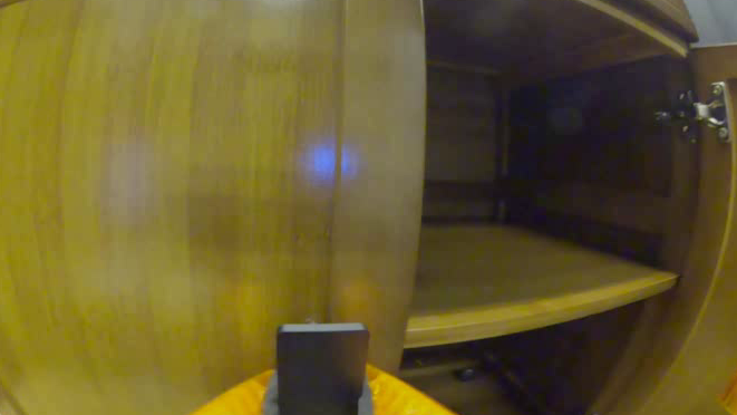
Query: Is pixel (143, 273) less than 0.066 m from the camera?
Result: No.
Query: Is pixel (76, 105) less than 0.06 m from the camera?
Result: No.
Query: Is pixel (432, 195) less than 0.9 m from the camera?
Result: Yes.
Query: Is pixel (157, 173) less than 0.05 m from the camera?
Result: No.
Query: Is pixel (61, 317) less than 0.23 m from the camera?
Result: Yes.
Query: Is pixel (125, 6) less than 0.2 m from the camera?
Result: Yes.
